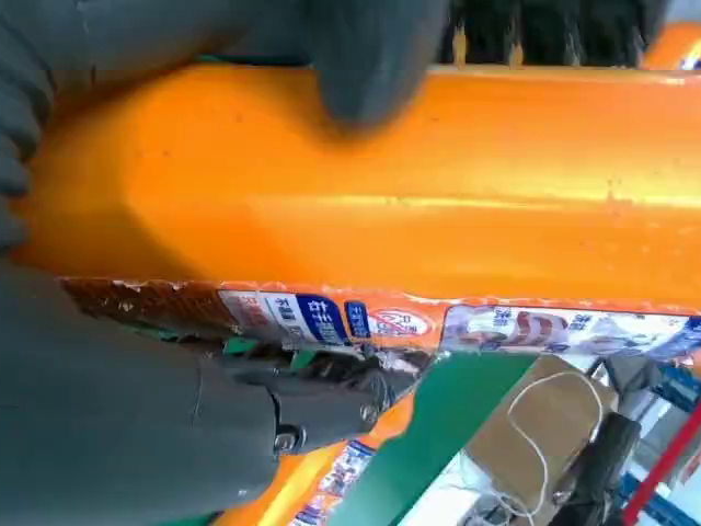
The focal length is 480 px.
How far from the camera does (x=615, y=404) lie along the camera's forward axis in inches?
27.89

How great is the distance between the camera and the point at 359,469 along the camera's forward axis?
40.9 cm

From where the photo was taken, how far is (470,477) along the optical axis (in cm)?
74.4

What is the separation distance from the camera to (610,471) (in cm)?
67.3
